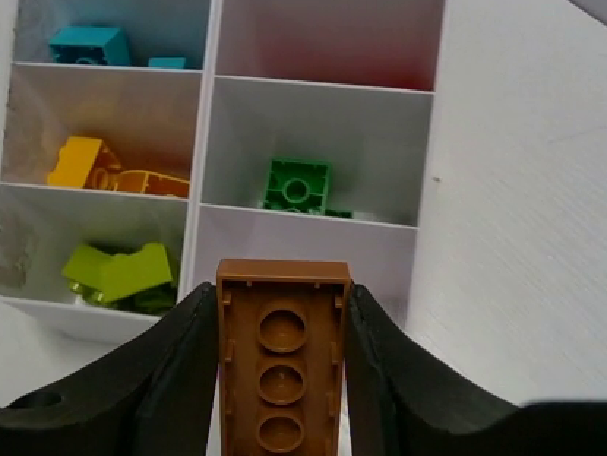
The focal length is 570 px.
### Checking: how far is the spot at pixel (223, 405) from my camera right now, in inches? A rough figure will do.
approx. 6 inches

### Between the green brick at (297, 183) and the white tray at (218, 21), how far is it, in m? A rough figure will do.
approx. 0.09 metres

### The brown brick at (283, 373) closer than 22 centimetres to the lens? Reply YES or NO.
YES

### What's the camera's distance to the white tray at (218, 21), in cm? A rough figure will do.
approx. 24 centimetres

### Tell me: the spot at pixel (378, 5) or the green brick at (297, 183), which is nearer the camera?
the spot at pixel (378, 5)

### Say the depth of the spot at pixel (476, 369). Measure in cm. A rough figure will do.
approx. 29 centimetres

